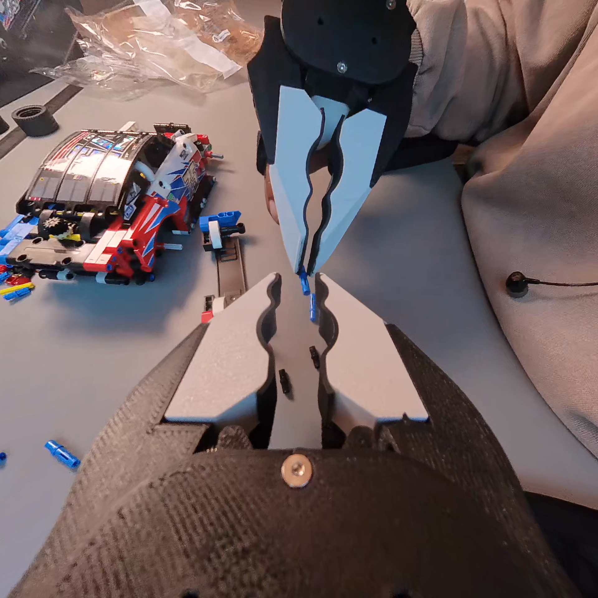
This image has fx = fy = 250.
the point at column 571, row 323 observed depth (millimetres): 167
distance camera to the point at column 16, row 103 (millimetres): 409
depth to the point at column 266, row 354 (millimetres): 81
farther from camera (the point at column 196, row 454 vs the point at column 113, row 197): point at column 113, row 197
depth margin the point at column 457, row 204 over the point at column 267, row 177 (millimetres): 109
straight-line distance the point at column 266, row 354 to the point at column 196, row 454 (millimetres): 33
